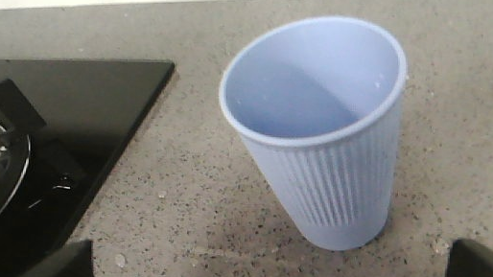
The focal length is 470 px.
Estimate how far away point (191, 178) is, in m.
0.331
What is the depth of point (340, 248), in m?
0.261
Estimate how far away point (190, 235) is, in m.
0.298
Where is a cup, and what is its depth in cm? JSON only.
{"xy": [321, 138], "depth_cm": 17.9}
